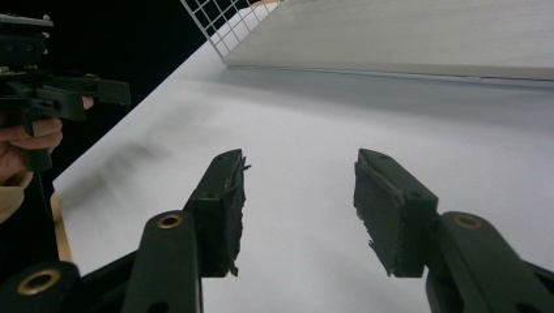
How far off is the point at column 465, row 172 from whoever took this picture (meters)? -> 0.167
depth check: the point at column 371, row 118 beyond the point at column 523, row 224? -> yes
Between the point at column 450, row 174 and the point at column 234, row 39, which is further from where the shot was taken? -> point at column 234, row 39
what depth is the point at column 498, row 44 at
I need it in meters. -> 0.195
